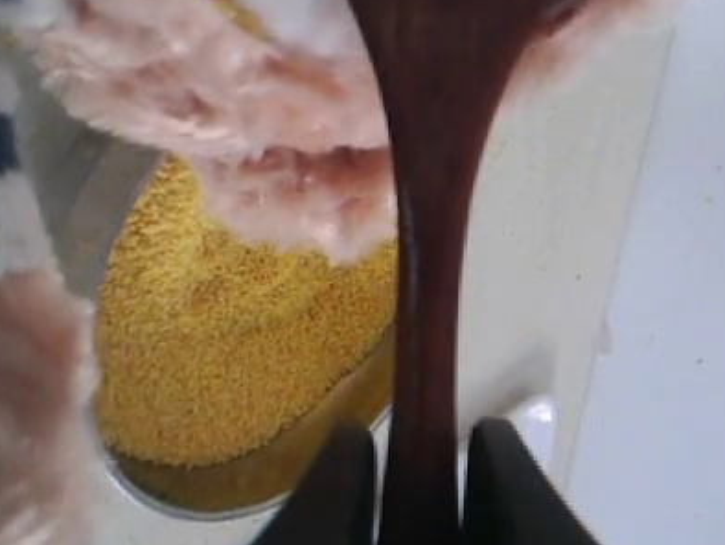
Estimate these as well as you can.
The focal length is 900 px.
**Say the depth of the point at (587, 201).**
50.6 cm

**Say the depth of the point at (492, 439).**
11.2 cm

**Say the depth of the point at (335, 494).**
9.6 cm

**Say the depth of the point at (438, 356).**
10.1 cm

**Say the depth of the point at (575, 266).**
52.2 cm

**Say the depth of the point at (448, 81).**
10.1 cm

